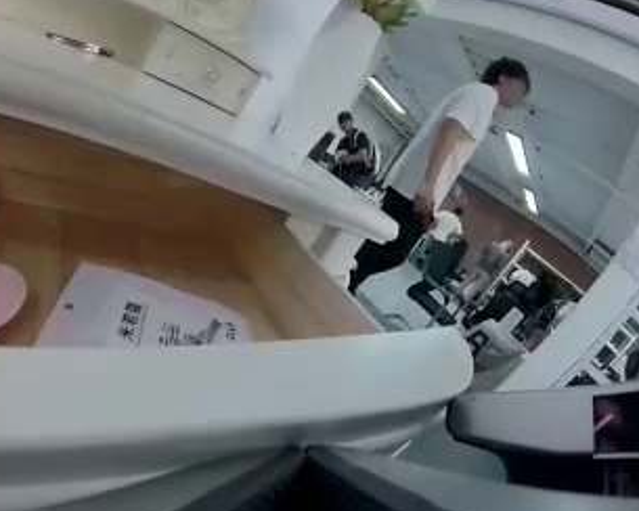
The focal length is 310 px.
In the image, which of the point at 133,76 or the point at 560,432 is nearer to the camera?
the point at 560,432

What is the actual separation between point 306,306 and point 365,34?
13.86 inches

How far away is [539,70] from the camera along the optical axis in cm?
223.8

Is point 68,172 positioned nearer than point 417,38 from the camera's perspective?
Yes

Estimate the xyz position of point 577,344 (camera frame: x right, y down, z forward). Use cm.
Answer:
(150.1, 48.8, 150.6)

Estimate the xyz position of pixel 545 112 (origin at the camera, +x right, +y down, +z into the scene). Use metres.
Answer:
(2.368, -1.533, 2.807)

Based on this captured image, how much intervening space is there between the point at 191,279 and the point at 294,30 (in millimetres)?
582

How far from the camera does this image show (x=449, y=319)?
2.850m

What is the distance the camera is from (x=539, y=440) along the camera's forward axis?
0.363ft

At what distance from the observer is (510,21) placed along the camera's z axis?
192.9 centimetres

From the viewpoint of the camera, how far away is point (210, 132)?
0.681 ft

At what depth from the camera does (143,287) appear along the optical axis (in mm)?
226

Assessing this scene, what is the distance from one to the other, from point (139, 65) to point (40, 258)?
32.4 cm

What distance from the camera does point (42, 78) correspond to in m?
0.124

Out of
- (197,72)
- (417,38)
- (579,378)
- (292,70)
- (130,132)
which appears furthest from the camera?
(417,38)

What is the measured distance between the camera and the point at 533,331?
9.155 ft

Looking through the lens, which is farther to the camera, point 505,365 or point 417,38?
point 417,38

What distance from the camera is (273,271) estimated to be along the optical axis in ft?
1.055

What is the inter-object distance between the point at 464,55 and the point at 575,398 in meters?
3.730

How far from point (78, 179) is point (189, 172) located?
0.342 ft

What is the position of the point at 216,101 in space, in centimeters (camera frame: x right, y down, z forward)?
(-15.3, -23.7, 44.4)

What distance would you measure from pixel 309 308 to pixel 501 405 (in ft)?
0.598

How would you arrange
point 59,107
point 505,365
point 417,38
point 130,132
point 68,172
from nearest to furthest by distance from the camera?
point 59,107
point 130,132
point 68,172
point 505,365
point 417,38
